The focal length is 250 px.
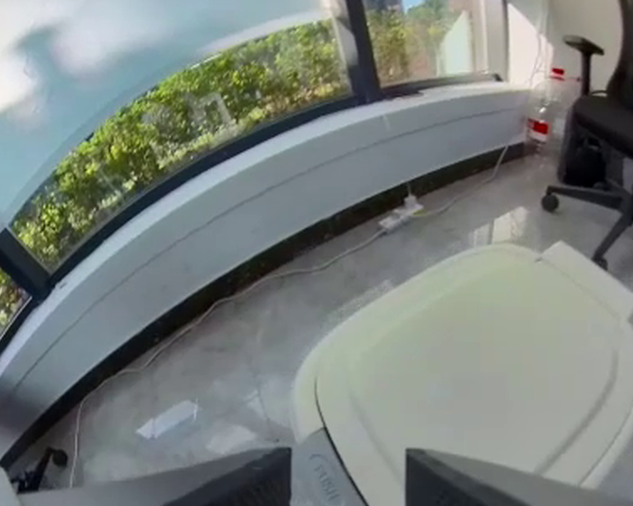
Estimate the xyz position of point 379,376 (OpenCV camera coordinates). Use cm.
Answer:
(4.4, 8.5, 15.9)

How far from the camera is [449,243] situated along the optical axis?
0.805m

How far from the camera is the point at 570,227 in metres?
0.688

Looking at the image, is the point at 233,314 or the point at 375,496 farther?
the point at 233,314

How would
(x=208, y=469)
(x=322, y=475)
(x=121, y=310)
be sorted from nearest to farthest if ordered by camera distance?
1. (x=208, y=469)
2. (x=322, y=475)
3. (x=121, y=310)

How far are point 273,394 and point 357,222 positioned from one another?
2.368 feet

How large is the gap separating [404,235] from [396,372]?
0.812m

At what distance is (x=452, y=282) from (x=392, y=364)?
9.1 cm

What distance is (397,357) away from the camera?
0.164 metres

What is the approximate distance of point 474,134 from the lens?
1.010 meters

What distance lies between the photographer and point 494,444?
0.340 ft

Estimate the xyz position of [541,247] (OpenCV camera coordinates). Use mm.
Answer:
(732, -66, 663)

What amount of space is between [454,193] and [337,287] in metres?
0.689

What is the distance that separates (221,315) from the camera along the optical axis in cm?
90.0

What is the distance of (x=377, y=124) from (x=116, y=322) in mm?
1171

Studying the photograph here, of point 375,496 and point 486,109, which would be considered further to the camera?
point 486,109

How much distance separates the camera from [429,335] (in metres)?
0.168

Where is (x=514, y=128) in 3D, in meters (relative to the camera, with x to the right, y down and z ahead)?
(0.952, -0.698, 1.056)

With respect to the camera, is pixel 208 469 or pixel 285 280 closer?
pixel 208 469

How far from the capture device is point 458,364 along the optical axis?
14.7 cm

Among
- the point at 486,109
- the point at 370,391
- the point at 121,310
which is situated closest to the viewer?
the point at 370,391

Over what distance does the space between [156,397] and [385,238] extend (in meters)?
0.994

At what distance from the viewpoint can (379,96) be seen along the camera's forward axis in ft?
3.468
